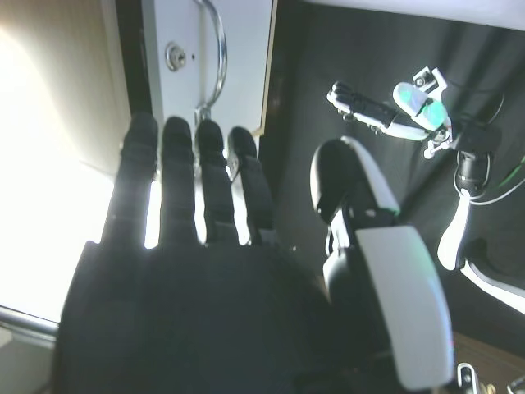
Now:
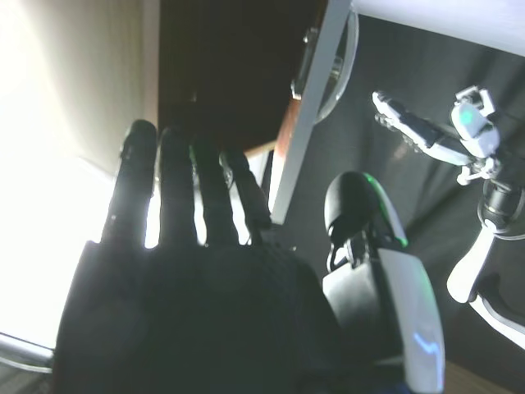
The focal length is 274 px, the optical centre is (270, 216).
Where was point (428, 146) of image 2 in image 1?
[386, 126]
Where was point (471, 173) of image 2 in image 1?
[434, 146]
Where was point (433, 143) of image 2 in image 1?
[390, 123]
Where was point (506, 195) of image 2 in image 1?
[473, 163]
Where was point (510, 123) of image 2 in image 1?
[486, 93]
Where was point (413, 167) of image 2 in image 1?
[399, 147]
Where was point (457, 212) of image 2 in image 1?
[446, 185]
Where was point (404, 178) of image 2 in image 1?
[392, 158]
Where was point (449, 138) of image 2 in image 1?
[401, 116]
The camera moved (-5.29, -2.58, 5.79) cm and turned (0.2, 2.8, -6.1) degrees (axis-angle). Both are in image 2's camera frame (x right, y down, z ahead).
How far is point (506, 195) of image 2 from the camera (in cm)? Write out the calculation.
In image 1: (473, 163)
Lens distortion: too large to triangulate
Estimated depth: about 47.1 cm
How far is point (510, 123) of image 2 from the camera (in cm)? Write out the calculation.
In image 1: (486, 93)
Lens distortion: too large to triangulate
Estimated depth: about 74.1 cm
